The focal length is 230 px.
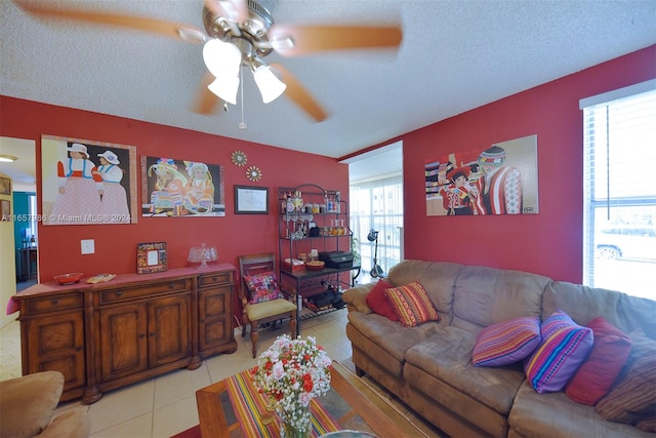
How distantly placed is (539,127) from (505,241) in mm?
980

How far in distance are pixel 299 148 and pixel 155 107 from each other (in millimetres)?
1731

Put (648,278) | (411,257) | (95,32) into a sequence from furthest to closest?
1. (411,257)
2. (648,278)
3. (95,32)

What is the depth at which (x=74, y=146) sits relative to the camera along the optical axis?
207 centimetres

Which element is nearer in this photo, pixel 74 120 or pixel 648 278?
pixel 648 278

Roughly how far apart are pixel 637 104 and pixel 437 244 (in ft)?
5.60

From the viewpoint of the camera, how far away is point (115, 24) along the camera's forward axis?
1157mm

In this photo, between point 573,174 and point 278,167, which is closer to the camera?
point 573,174

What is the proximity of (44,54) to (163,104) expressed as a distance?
687 millimetres

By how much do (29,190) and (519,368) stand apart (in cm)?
415

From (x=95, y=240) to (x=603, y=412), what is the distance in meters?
3.70

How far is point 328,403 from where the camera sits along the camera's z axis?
1.21 m

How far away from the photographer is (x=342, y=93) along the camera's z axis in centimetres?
191

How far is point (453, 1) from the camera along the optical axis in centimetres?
110

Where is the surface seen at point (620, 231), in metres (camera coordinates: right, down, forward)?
(2.02, 0.09, 1.58)

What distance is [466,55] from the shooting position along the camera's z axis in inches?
58.2

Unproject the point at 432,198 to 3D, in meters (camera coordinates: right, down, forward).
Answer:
(1.19, -0.23, 2.61)

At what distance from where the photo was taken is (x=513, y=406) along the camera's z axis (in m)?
1.17

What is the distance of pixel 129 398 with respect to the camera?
186cm

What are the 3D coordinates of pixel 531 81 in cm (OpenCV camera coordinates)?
(161, -108, 180)

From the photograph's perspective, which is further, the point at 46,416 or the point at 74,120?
the point at 74,120

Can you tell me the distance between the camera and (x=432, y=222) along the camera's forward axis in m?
2.63

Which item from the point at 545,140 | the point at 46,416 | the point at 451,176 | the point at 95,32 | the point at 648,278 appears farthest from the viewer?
the point at 451,176
